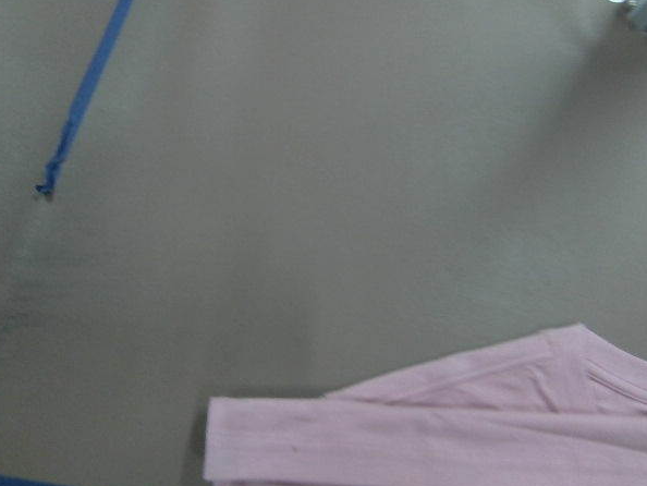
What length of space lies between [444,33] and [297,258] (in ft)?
0.69

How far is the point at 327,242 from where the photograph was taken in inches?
11.62

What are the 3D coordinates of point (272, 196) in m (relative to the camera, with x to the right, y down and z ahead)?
(-0.030, -0.028, 0.303)

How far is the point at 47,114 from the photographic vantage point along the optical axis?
12.04 inches

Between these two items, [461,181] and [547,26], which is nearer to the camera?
[461,181]

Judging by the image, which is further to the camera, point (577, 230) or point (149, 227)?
point (577, 230)

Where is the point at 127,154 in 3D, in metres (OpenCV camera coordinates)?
(-0.117, -0.053, 0.302)

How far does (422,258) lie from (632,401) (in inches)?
5.46

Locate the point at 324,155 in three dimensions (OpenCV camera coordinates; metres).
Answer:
(0.000, -0.055, 0.319)

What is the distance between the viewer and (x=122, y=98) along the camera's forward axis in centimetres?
31.7

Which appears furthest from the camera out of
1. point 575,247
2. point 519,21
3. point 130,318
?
point 519,21

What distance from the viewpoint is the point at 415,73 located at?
1.164 feet

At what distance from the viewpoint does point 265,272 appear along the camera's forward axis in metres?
0.28

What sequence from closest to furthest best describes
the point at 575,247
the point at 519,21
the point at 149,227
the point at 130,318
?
the point at 130,318 → the point at 149,227 → the point at 575,247 → the point at 519,21

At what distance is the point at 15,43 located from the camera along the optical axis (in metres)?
0.32

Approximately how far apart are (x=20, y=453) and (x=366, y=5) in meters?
0.35

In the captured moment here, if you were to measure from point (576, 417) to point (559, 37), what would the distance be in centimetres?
27.7

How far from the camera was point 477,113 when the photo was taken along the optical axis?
1.140 feet

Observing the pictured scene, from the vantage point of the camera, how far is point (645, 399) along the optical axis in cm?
28.1

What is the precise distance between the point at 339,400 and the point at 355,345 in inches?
1.19

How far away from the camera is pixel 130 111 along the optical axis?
31.4 cm

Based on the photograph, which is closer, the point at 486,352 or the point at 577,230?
the point at 486,352

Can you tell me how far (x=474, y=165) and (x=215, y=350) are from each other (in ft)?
0.65
